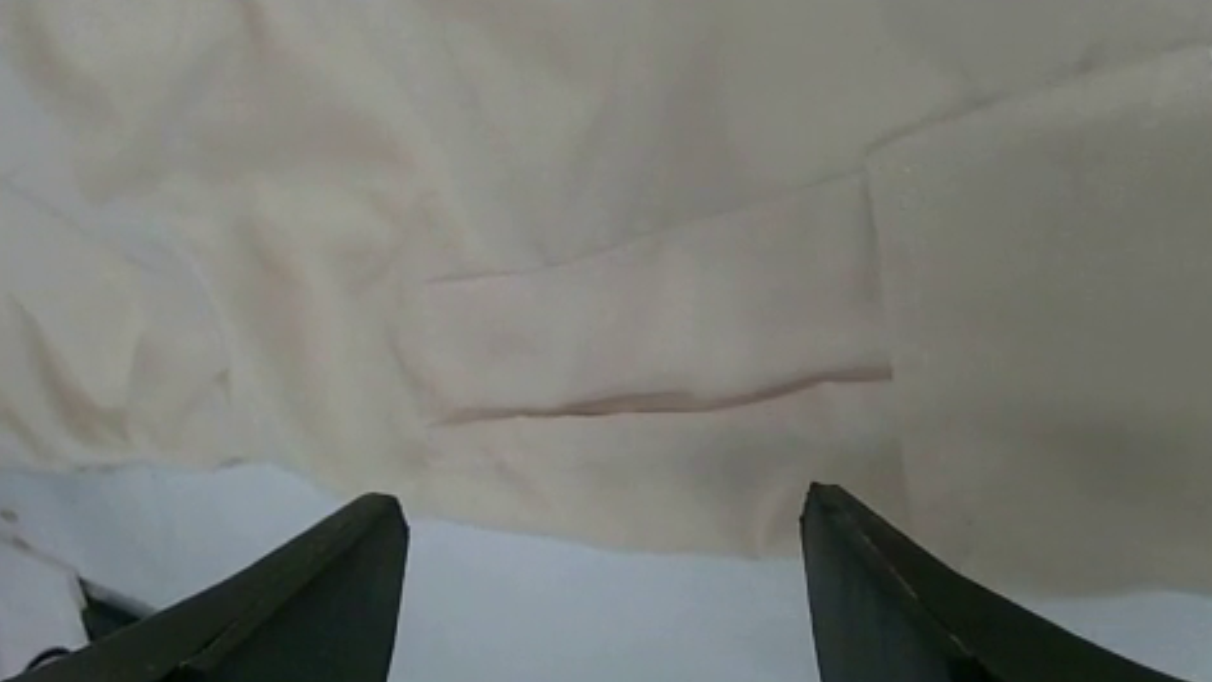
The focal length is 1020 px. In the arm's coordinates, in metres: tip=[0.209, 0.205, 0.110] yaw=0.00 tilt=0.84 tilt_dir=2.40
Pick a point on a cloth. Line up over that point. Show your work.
Cloth: pixel (403, 129)
Where the gripper would land: (872, 360)
Offset right in the image ~ -0.130 m
Offset up in the image ~ 0.040 m
Image right, in the arm's axes = (cos(yaw), sin(yaw)) = (cos(0.00), sin(0.00)) = (1.000, 0.000)
Image up, in the arm's axes = (-sin(yaw), cos(yaw)) = (0.000, 1.000)
Move = offset right * image right + offset up * image up = -0.130 * (1.000, 0.000) + 0.040 * (0.000, 1.000) = (-0.130, 0.040) m
New position = tip + move = (0.209, 0.205) + (-0.130, 0.040) = (0.079, 0.245) m
Length of the move = sqrt((-0.130)**2 + 0.040**2) = 0.136 m
Lined up already (within 0.02 m)? 0.136 >= 0.02, so no
